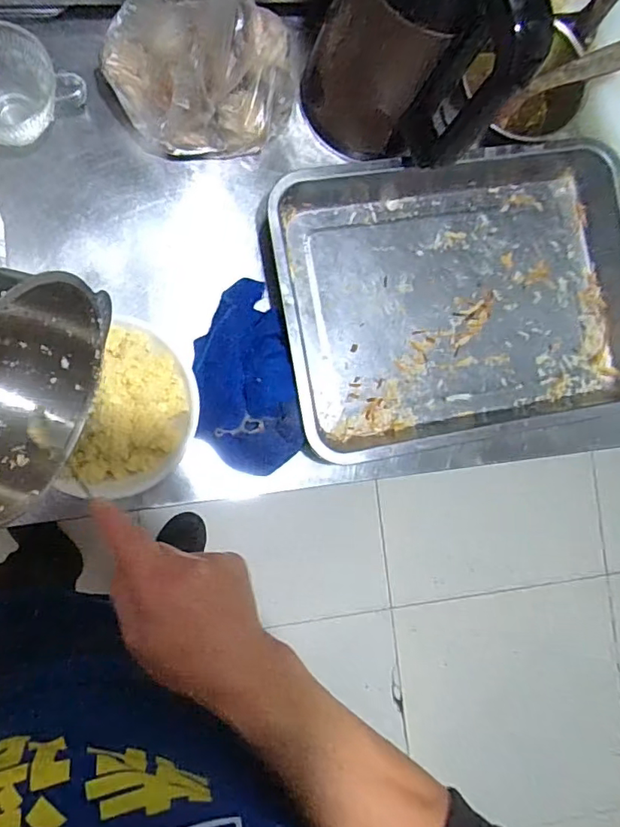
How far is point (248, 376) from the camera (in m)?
0.523
